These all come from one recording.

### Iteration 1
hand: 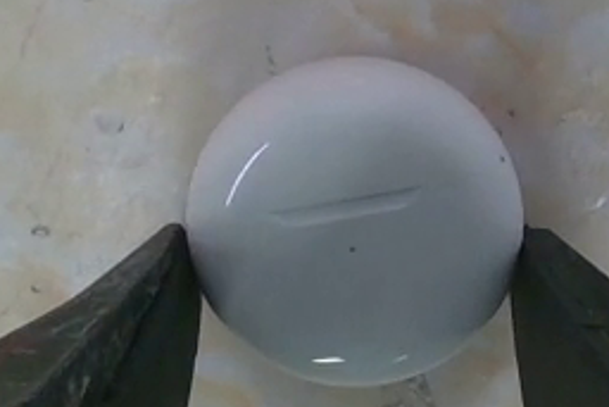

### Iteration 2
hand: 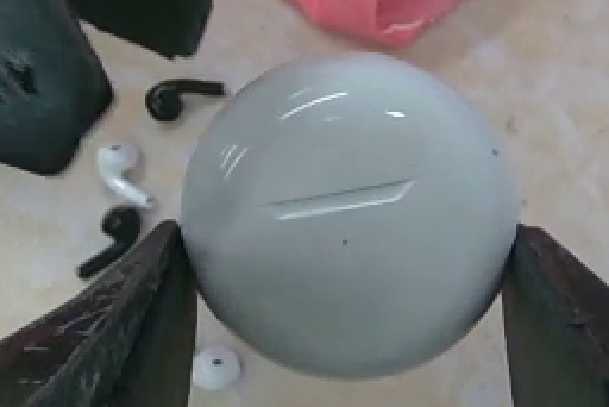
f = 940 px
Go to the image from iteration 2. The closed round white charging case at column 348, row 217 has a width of 0.047 meters.
